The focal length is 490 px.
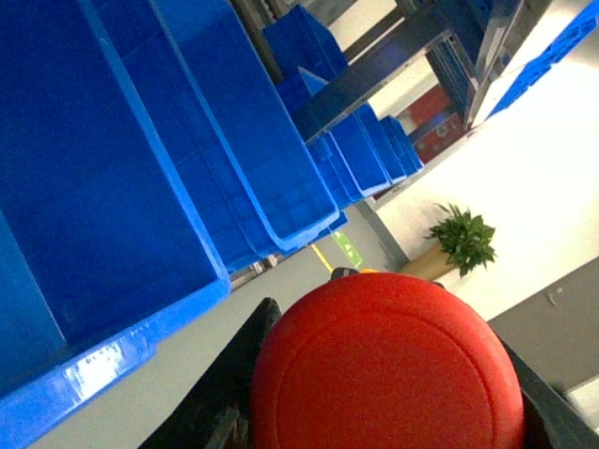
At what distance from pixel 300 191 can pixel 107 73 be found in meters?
0.448

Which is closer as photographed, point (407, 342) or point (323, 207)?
point (407, 342)

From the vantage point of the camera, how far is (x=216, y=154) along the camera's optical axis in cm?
49.1

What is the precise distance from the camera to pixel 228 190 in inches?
19.52

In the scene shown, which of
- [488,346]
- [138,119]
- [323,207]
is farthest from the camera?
[323,207]

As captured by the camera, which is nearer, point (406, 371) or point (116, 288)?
point (406, 371)

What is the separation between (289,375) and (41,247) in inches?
15.49

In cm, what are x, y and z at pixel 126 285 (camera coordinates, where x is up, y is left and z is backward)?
(-4.8, 13.5, -39.0)

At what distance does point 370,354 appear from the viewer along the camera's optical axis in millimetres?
67

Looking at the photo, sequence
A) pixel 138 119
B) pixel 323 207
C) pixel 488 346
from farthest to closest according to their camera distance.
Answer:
1. pixel 323 207
2. pixel 138 119
3. pixel 488 346

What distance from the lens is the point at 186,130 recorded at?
491 mm

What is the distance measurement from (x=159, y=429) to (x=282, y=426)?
0.016 m

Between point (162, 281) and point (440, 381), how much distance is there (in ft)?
1.100

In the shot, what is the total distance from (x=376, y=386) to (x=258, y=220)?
435 millimetres

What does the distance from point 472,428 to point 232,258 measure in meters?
0.454

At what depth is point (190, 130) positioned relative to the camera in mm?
491

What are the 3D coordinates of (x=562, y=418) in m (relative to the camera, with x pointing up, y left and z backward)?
(-0.026, -0.035, -0.065)

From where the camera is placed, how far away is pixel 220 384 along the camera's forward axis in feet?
0.234

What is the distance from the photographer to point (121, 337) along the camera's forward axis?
0.245 meters

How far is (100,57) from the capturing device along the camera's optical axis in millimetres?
356

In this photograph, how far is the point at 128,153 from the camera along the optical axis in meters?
0.362

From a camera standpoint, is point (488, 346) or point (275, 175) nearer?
point (488, 346)

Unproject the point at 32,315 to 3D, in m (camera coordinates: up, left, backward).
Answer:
(-0.071, 0.209, -0.392)
